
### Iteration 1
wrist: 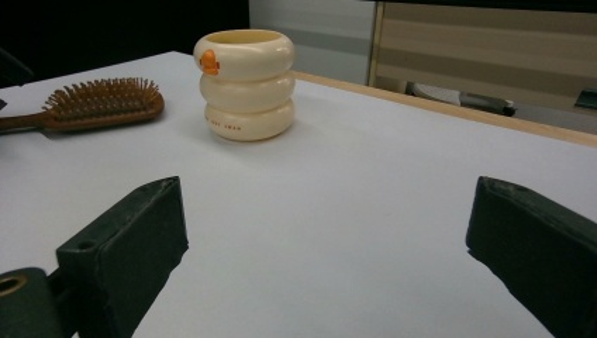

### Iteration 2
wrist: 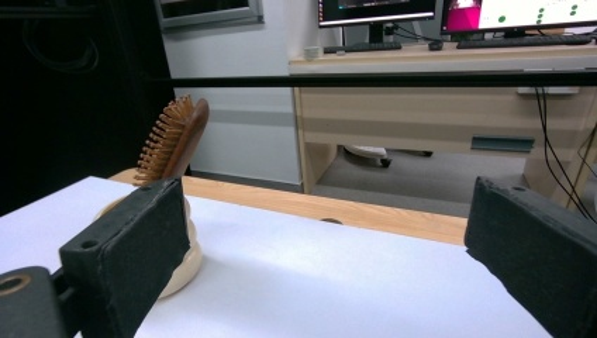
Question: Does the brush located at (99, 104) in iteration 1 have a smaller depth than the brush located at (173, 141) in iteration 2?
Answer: No

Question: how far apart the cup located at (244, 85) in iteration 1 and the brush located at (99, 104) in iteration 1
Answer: 0.190 m

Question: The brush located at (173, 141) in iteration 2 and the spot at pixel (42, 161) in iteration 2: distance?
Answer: 1.418 m

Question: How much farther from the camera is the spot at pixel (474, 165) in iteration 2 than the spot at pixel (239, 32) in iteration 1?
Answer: 1.553 m

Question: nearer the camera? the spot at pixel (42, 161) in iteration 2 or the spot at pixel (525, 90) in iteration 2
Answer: The spot at pixel (525, 90) in iteration 2

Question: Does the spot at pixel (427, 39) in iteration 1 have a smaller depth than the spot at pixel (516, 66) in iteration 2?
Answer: No

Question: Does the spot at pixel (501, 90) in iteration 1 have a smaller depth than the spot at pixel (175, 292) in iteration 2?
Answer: No

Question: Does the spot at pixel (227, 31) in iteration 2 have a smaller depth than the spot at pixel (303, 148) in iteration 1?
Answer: No

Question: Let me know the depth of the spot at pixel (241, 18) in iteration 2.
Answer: 1.415 m

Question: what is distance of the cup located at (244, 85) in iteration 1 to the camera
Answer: 0.295 m

